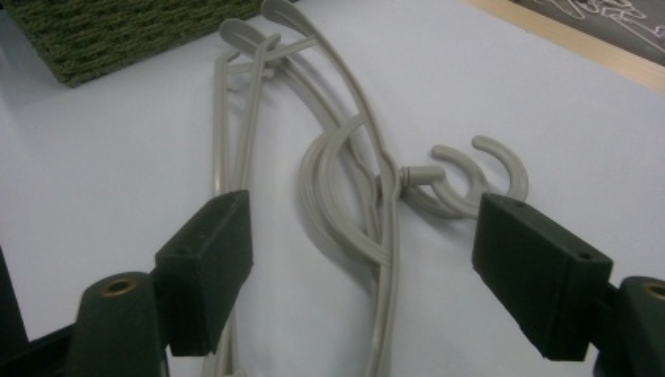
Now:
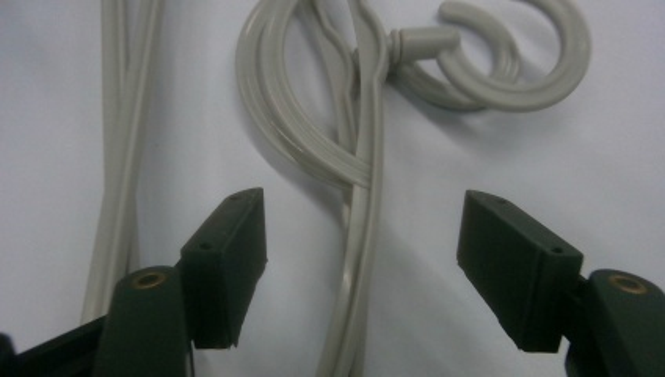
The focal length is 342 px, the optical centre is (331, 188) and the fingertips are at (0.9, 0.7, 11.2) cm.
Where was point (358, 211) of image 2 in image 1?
[384, 284]
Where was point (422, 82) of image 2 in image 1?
[423, 199]
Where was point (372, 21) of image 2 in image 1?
[389, 159]
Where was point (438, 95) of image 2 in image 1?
[433, 207]
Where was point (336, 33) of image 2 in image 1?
[364, 165]
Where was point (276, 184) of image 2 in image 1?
[325, 265]
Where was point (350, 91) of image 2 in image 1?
[375, 203]
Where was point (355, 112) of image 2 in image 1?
[379, 217]
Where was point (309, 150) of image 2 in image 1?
[347, 236]
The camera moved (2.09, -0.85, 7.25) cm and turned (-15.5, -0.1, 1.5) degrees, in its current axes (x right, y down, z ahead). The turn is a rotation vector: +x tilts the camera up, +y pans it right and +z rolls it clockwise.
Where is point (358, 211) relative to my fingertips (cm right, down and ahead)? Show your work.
In image 1: (384, 284)
Lens distortion: small
Corrected for the turn = (384, 284) rotated by (15.5, 0.1, -1.5) degrees = (384, 188)
Parallax in x = 384 - 358 = 26 px
Pixels from centre = 384 - 331 = 53 px
Depth = (focal length * move right - pixels from centre * move ahead) / parallax = (342 * 2.09 - 53 * 7.25) / 26 = (714.78 - 384.25) / 26 = 330.53 / 26 = 12.7 cm
Right of the camera = (x - centre x) * depth / focal length = (358 - 331) * 12.7 / 342 = 1.0 cm
Down from the camera = (y - centre y) * depth / focal length = (211 - 188) * 12.7 / 342 = 0.9 cm
From the fingertips = (right, down, depth) - fingertips = (1.0, 0.9, 12.7) - (0.9, 0.7, 11.2) = (0.1, 0.2, 1.5) cm
If I closed now, would that point be between the fingertips? maybe
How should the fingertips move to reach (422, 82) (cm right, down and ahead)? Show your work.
In image 1: (423, 199)
Lens distortion: small
Corrected for the turn = (423, 199) rotated by (15.5, 0.1, -1.5) degrees = (425, 102)
Parallax in y = 102 - 82 = 20 px
Pixels from centre = 102 - 188 = -86 px
Depth = (focal length * move down - pixels from centre * move ahead) / parallax = (342 * (-0.85) - (-86) * 7.25) / 20 = (-290.7 - (-623.5)) / 20 = 332.8 / 20 = 16.6 cm
Right of the camera = (x - centre x) * depth / focal length = (422 - 331) * 16.6 / 342 = 4.4 cm
Down from the camera = (y - centre y) * depth / focal length = (82 - 188) * 16.6 / 342 = -5.1 cm
From the fingertips = (right, down, depth) - fingertips = (4.4, -5.1, 16.6) - (0.9, 0.7, 11.2) = (3.5, -5.8, 5.4) cm
If I closed now, would that point be between the fingertips? no
